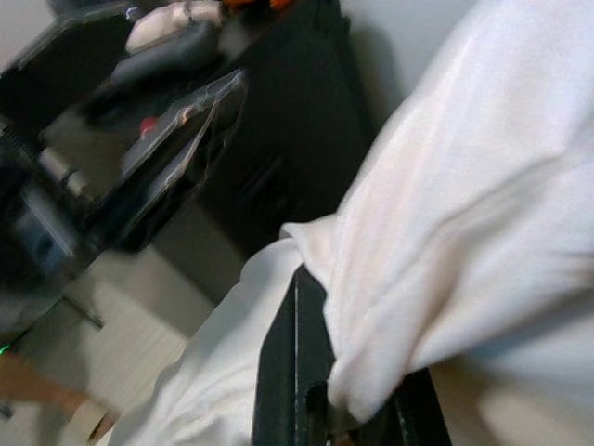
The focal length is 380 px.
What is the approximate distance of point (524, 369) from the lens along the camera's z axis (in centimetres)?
6.0

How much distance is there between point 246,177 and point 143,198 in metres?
0.291

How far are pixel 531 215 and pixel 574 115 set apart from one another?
1.6 cm

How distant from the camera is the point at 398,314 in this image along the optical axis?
0.057 m

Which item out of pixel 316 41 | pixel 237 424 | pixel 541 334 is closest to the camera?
pixel 541 334

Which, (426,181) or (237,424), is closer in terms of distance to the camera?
(426,181)

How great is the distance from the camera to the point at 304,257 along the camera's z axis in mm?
81

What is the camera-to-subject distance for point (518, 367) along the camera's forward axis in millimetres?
60

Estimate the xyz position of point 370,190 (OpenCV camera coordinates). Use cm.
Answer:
(1.4, -0.5, 7.3)

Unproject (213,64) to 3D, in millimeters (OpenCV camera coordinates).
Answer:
(-91, -168, 407)

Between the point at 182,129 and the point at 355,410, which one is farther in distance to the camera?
the point at 182,129

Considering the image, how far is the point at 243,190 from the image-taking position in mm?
411

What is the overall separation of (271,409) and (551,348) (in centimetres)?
4.6

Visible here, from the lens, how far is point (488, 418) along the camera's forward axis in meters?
0.067

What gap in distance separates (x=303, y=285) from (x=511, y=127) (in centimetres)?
4.6

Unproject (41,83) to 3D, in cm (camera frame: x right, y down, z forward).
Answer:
(-9.9, -5.2, 14.4)

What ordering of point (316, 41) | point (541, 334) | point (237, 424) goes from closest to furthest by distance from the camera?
point (541, 334) < point (237, 424) < point (316, 41)

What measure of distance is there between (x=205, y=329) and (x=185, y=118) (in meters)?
0.076

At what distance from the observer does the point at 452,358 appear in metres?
0.063

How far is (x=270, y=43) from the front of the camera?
16.36 inches

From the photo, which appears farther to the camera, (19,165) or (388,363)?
(19,165)

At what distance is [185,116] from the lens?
11.6 cm
